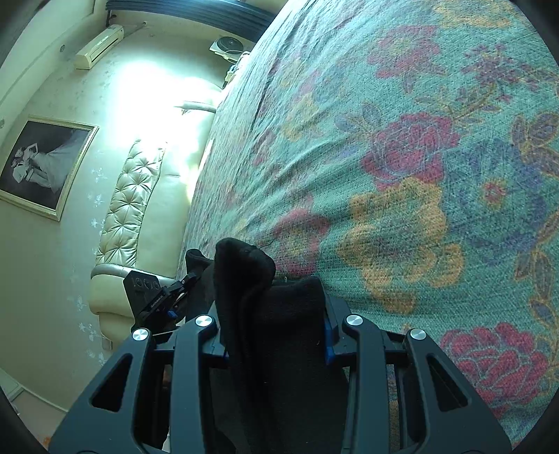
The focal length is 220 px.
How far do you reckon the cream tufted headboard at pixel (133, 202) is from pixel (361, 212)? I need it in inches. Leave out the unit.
55
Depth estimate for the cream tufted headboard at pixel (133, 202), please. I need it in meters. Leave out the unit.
1.12
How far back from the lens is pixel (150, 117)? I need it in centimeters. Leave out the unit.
130
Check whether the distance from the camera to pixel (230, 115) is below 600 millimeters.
No
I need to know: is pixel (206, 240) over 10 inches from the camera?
Yes
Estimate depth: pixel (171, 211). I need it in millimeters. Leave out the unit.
1165
